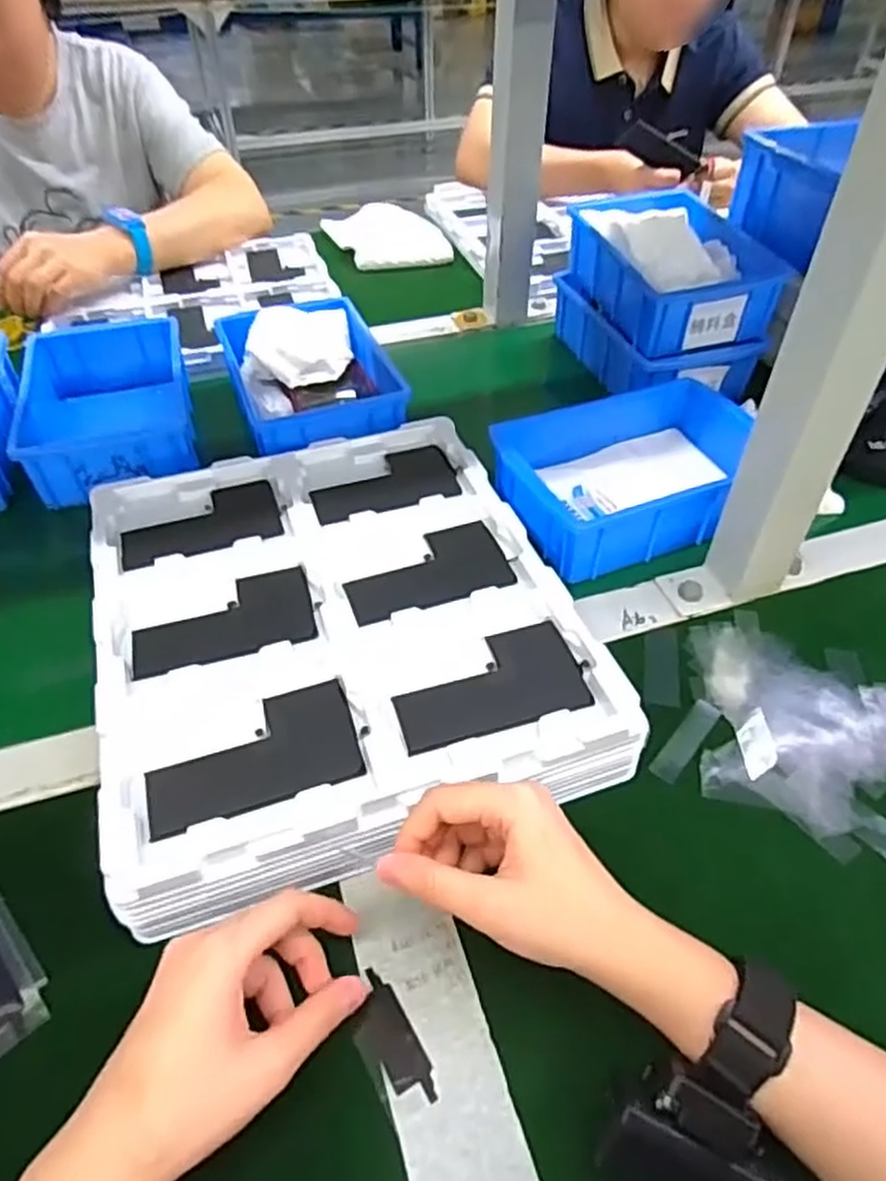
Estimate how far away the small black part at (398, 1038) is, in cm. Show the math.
Opposite edges: (367, 970), (434, 1103)
Physical size ≈ 6.7 cm
Size in pixels = √((434 - 367)² + (1103 - 970)²) = 149 px
Focal length ≈ 730 px
Distance from the camera = focal length × physical size / size in pixels = 730 × 6.7 / 149 = 32.8 cm
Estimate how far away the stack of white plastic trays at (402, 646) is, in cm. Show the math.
Opposite edges: (99, 875), (635, 691)
Physical size ≈ 36.0 cm
Size in pixels = √((635 - 99)² + (875 - 691)²) = 567 px
Distance from the camera = focal length × physical size / size in pixels = 730 × 36.0 / 567 = 46.3 cm
